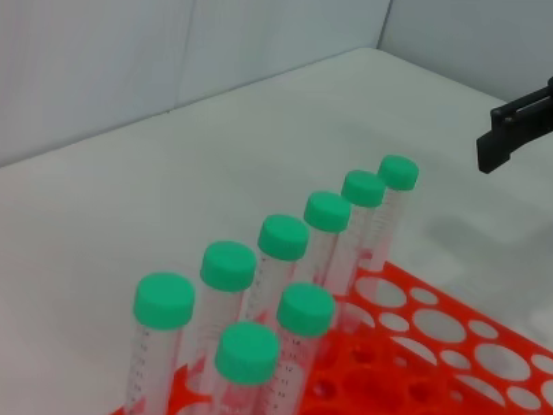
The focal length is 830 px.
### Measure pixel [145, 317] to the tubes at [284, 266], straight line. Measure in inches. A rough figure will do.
It's about 3 in.

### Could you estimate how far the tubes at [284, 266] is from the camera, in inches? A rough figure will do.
Depth: 14 in.

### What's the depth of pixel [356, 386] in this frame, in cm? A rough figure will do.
About 38 cm.

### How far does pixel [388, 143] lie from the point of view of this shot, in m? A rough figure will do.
Around 0.75 m.

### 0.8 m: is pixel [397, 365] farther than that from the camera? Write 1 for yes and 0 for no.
0

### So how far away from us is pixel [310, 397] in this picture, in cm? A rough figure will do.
It's 36 cm away.

